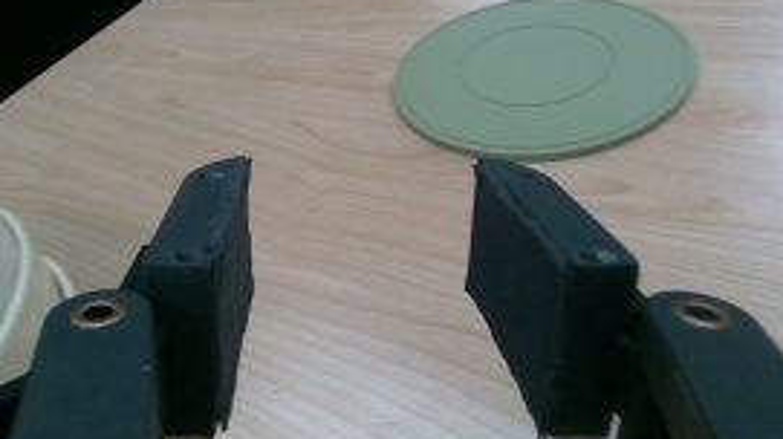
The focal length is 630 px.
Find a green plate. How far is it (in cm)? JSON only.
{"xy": [544, 76], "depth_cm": 34.2}
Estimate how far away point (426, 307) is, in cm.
25.5
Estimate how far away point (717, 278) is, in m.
0.229
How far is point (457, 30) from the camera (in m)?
0.404
